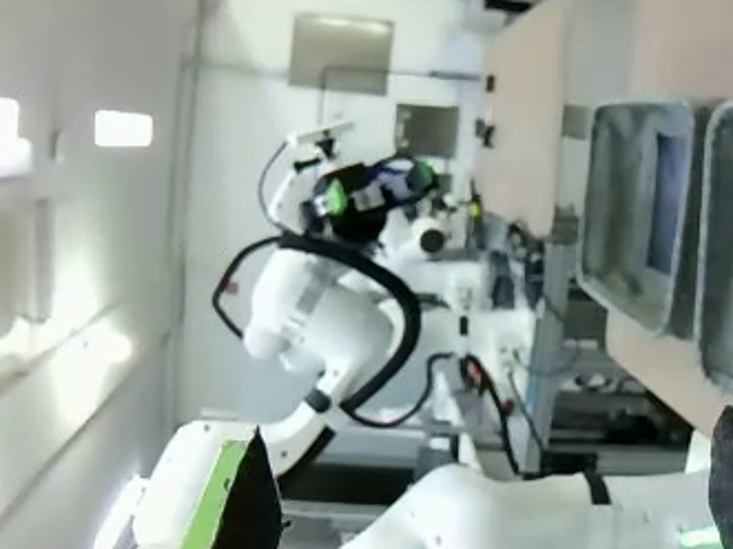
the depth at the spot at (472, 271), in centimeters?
Approx. 257.8 cm.
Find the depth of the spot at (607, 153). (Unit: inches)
Approx. 36.4 in.
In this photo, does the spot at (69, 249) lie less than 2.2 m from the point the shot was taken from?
No.
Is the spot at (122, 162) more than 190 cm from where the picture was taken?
Yes.
